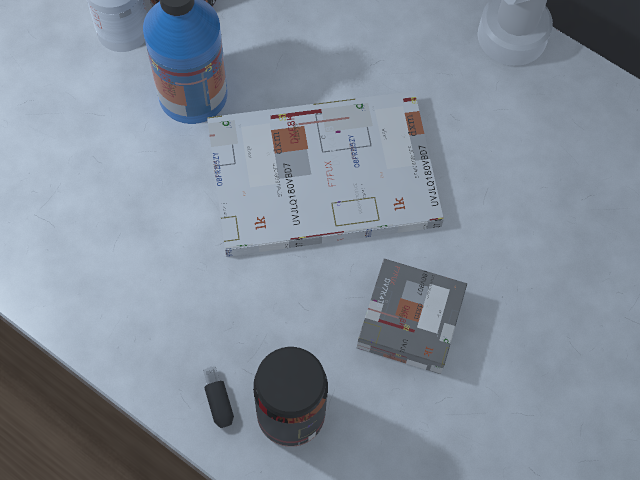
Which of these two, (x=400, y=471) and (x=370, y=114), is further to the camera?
(x=370, y=114)

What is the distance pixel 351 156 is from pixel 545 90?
21.8 cm

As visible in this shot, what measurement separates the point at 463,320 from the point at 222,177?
0.26 meters

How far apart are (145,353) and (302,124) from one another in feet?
0.88

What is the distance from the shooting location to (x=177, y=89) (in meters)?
0.99

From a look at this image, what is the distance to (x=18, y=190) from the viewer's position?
3.331 feet

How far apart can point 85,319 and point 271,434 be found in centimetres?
20.8

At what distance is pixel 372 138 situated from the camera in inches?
40.44

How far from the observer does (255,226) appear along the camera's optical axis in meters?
0.99

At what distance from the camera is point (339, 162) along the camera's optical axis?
1.02m

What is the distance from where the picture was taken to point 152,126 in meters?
1.05

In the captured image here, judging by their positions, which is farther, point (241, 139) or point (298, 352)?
point (241, 139)

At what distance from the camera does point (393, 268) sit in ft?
3.15

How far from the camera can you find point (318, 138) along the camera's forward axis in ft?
3.37

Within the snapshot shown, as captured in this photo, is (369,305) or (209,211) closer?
(369,305)

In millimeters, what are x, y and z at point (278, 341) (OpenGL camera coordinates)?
(-38, -92, -961)

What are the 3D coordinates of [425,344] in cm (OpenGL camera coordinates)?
(9.3, -9.2, -93.2)
